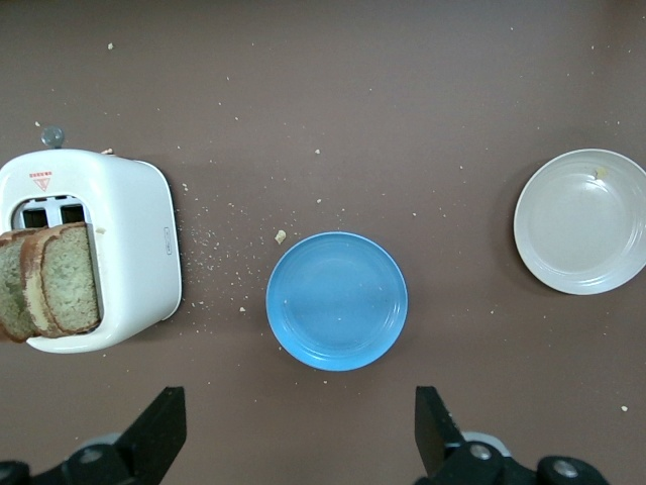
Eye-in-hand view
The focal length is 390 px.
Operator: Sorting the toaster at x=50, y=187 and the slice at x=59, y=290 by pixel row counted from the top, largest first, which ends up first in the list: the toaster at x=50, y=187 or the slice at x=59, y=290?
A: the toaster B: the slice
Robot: B
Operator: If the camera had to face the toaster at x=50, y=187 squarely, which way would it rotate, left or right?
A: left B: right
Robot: A
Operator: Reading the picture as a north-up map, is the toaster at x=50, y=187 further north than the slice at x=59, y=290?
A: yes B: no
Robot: A
